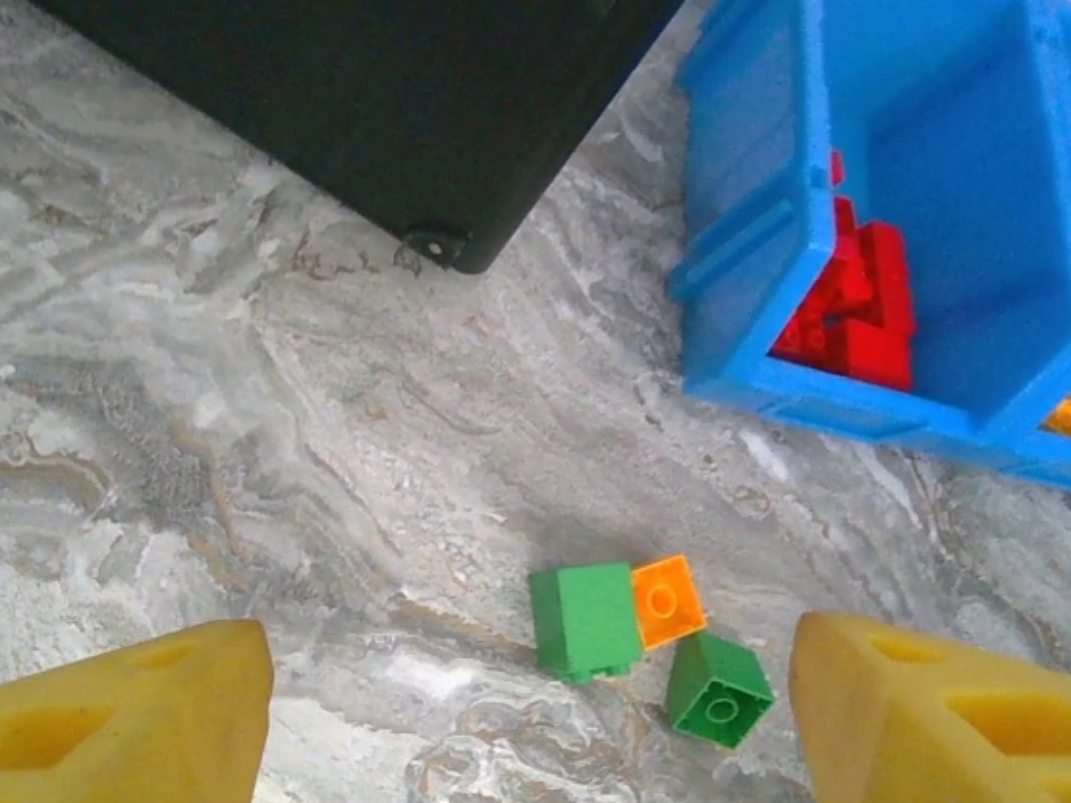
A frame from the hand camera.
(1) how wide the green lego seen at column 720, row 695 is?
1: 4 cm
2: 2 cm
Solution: 1: 4 cm
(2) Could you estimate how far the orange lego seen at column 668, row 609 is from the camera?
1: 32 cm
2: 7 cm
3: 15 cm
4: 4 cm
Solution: 1: 32 cm
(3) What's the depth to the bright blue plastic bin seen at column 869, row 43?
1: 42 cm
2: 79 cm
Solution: 1: 42 cm
